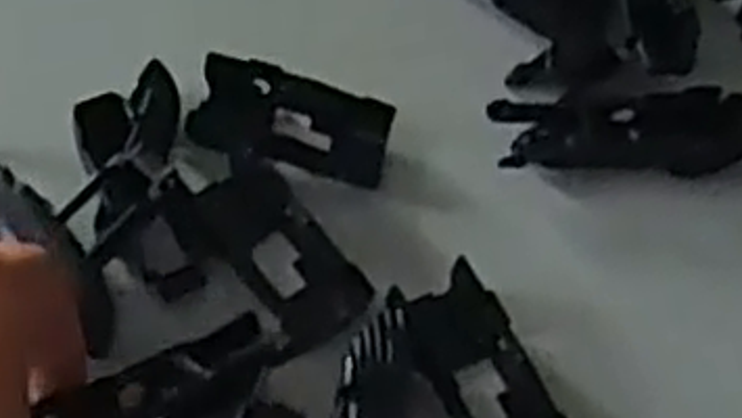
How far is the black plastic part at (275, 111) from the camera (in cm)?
37.9
